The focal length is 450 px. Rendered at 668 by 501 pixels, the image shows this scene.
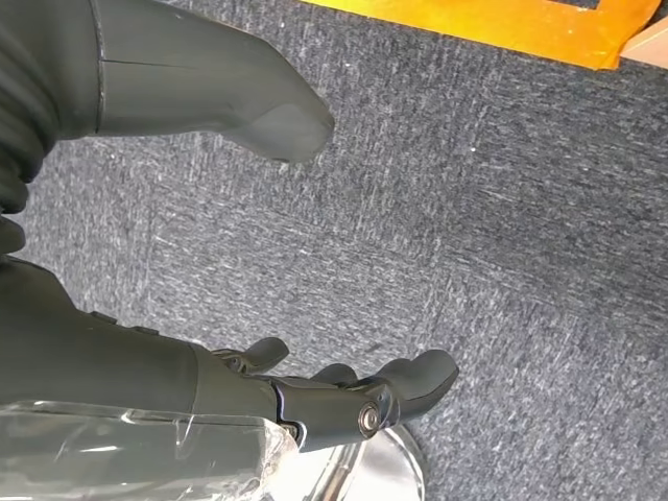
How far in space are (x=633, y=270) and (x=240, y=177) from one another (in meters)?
0.54

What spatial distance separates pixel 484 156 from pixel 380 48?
190 mm

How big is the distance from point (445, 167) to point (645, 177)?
0.23 metres

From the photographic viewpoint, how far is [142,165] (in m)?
0.73

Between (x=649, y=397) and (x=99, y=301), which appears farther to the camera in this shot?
(x=99, y=301)

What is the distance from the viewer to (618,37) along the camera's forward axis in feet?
1.60

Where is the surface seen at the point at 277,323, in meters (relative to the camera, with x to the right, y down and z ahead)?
(-0.093, 0.119, 0.735)

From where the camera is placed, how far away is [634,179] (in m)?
0.52

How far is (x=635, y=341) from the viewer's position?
0.57 m

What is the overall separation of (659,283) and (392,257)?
32.9 centimetres

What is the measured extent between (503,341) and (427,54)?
395mm

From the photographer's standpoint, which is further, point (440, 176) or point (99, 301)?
point (99, 301)

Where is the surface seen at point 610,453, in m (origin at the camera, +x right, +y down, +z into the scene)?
(0.387, 0.285, 0.620)

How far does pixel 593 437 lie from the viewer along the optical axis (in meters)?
0.62

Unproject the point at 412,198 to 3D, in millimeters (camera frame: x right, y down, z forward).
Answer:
(107, -70, 609)

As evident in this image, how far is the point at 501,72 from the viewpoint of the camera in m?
0.54

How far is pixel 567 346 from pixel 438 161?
0.989 feet

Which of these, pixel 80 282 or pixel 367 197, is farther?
pixel 80 282

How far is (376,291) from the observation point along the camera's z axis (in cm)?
66.4

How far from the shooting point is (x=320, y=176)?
2.107 ft

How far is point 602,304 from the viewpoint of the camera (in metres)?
0.57
